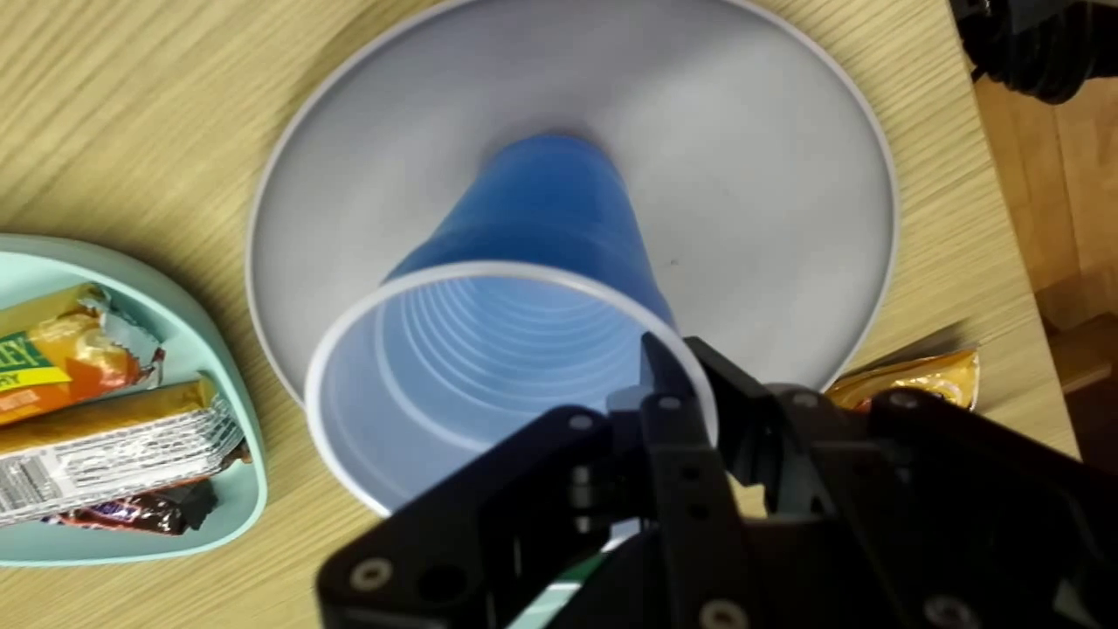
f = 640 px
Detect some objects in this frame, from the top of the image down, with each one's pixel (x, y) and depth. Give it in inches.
- gray round plate: [760, 179], 9.9 in
- light teal tray: [31, 267], 9.7 in
- orange candy wrapper: [69, 347], 9.3 in
- orange candy wrapper: [954, 376], 12.5 in
- dark candy wrapper: [172, 511], 11.8 in

